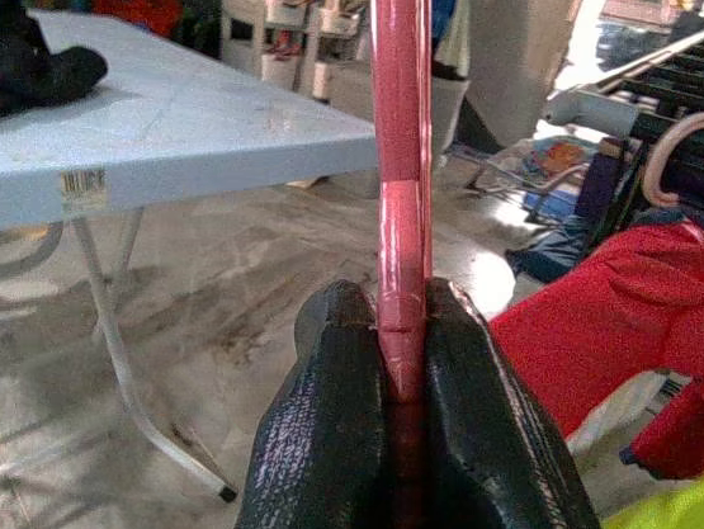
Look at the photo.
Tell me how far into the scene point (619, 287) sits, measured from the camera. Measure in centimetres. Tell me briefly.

Around 40 centimeters.

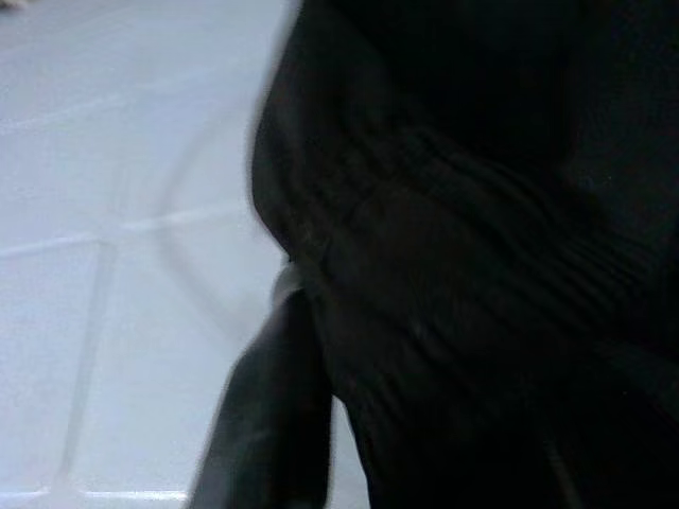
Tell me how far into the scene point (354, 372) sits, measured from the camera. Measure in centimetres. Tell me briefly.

Around 6 centimeters.

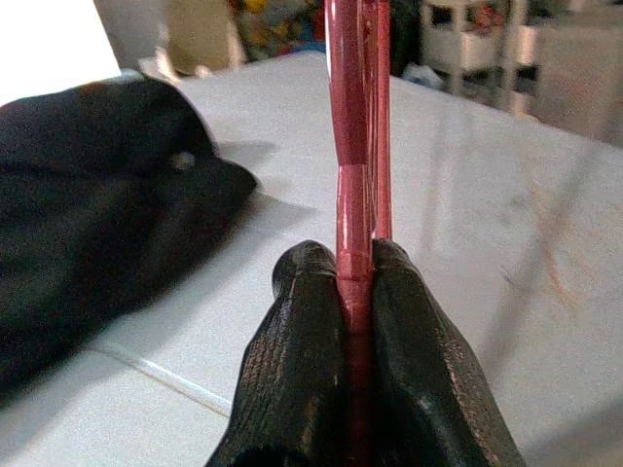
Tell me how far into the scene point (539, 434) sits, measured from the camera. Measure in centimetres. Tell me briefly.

Around 16 centimeters.

